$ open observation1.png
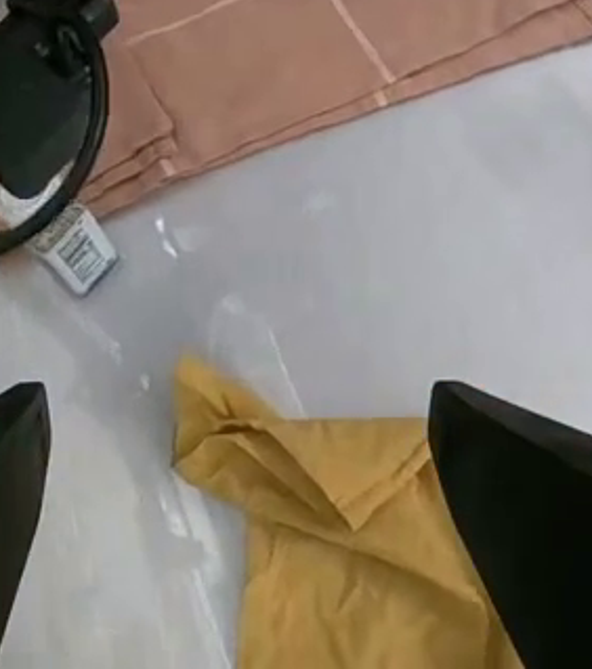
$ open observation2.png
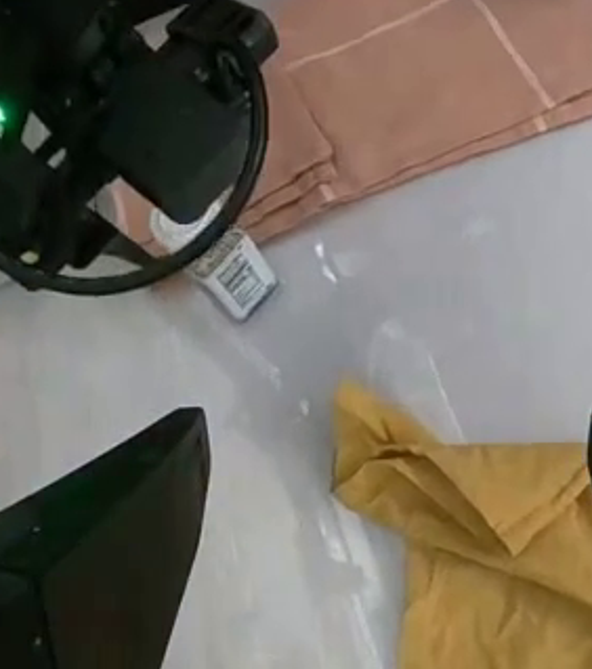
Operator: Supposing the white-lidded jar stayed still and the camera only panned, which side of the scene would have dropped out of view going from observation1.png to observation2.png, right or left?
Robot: right
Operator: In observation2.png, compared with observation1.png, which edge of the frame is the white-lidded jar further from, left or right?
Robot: left
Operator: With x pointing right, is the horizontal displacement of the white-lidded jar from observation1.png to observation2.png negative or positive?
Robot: positive
